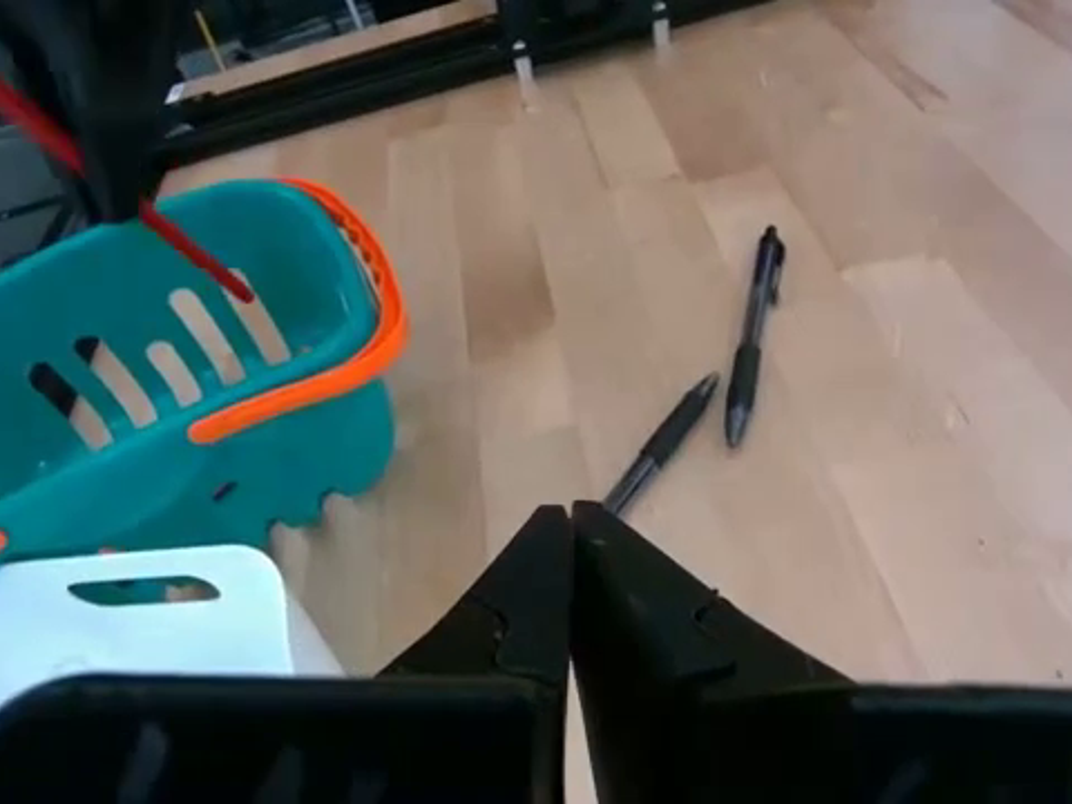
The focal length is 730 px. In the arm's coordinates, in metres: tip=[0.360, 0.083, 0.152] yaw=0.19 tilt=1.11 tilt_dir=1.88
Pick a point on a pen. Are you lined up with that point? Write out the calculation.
Pen: at (771, 246)
Where the gripper would land if it went straight down: below the picture
Gap right in the picture: about 0.094 m
Gap up in the picture: about 0.249 m
Picture right, in the arm's axes = (cos(yaw), sin(yaw)) = (cos(0.19), sin(0.19)) = (0.982, 0.189)
Picture up, in the arm's axes = (-sin(yaw), cos(yaw)) = (-0.189, 0.982)
Move = gap right * picture right + gap up * picture up = 0.094 * (0.982, 0.189) + 0.249 * (-0.189, 0.982) = (0.045, 0.262) m
New position = tip + move = (0.360, 0.083) + (0.045, 0.262) = (0.405, 0.345) m
Length of the move = sqrt(0.045^2 + 0.262^2) = 0.266 m
Lined up (within 0.02 m)? 0.266 >= 0.02, so no
